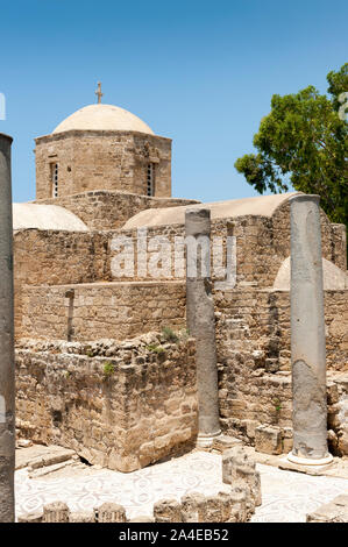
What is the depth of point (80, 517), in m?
5.715
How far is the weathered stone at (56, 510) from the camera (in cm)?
574.6
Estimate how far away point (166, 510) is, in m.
5.969
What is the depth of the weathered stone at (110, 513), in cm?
572.7
